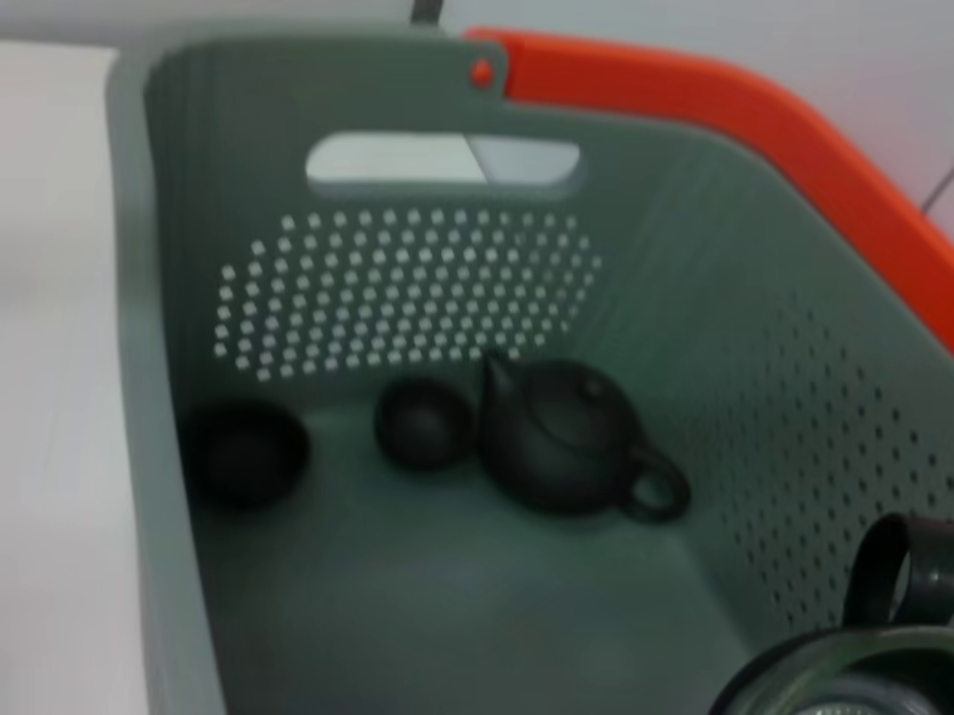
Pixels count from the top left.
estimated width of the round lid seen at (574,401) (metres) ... 0.05
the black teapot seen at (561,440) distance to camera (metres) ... 0.40
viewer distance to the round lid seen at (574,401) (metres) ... 0.41
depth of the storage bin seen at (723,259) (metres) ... 0.38
